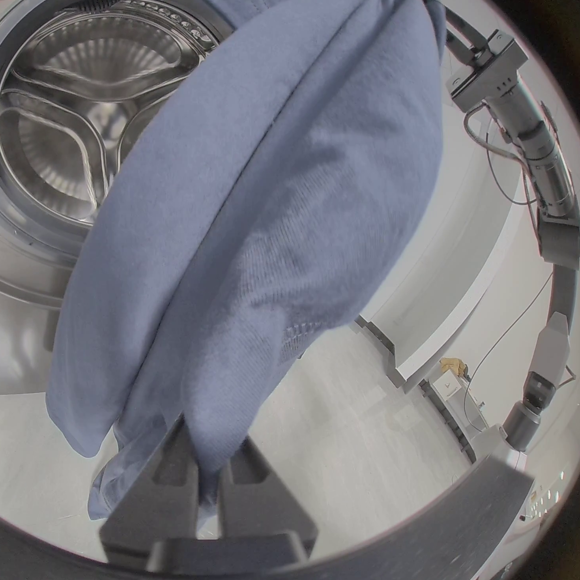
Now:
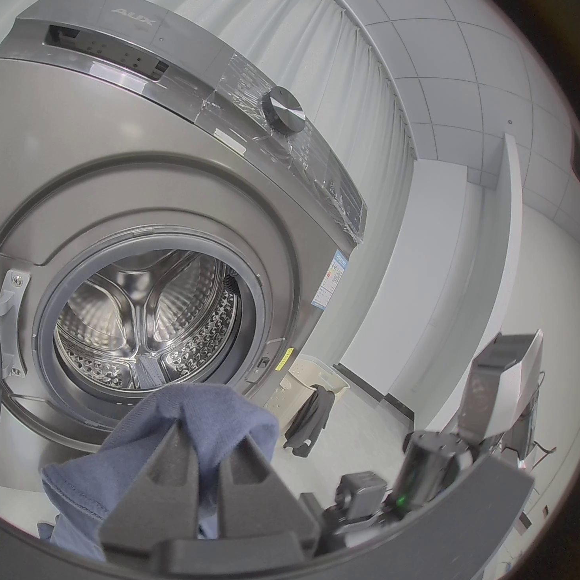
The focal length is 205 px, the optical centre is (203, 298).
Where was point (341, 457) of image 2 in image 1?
[331, 368]
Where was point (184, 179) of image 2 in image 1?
out of view
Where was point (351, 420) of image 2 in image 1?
[337, 336]
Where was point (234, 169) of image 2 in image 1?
out of view
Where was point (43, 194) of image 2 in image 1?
out of view
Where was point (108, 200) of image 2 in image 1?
out of view
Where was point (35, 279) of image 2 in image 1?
moved
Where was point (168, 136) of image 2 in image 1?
out of view
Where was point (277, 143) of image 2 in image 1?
out of view
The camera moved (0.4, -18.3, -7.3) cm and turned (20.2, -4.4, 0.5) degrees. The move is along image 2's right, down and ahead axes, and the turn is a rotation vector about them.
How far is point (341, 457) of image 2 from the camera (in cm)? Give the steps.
In image 1: (331, 368)
Lens distortion: too large to triangulate
Depth ≈ 75.8 cm
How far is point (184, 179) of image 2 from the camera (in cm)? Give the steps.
In image 1: out of view, so can't triangulate
Depth ≈ 18.5 cm
